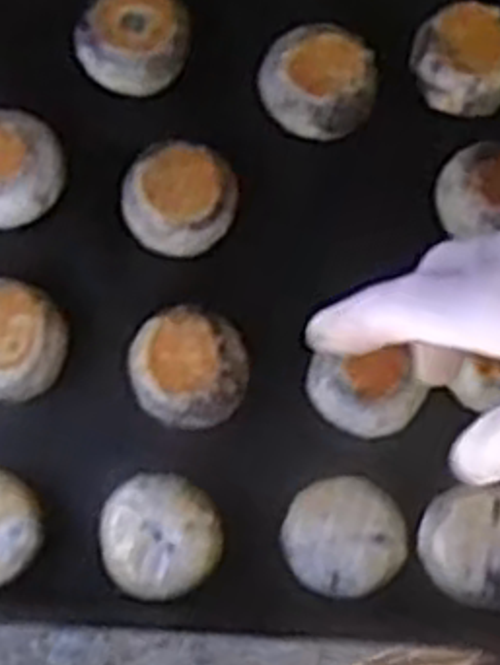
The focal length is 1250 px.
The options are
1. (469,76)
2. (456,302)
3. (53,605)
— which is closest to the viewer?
(456,302)

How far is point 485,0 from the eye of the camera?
23.95 inches

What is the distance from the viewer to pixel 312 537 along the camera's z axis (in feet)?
1.747

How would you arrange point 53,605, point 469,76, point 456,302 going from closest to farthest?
point 456,302 → point 53,605 → point 469,76

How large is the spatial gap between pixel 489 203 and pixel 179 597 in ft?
0.741

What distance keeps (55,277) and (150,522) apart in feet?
0.435

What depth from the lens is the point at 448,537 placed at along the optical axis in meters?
0.529

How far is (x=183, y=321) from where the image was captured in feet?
1.839

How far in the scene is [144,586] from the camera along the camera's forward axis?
1.734 feet

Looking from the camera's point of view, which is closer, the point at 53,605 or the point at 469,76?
the point at 53,605

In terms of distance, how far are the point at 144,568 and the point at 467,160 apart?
0.236 meters

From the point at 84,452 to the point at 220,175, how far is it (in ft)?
0.464

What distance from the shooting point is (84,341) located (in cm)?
59.5

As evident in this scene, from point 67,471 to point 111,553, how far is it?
6.0cm

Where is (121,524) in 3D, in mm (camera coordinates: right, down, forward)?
(-55, 82, 533)

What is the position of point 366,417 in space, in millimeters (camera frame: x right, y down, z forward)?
(52, 38, 552)

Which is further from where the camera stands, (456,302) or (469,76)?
(469,76)

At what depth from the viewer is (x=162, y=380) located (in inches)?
21.74

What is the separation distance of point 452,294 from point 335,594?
0.500ft

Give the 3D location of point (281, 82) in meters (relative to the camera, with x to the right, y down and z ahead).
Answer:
(0.015, -0.116, 0.596)

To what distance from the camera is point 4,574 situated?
1.732ft

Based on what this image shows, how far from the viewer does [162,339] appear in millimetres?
559
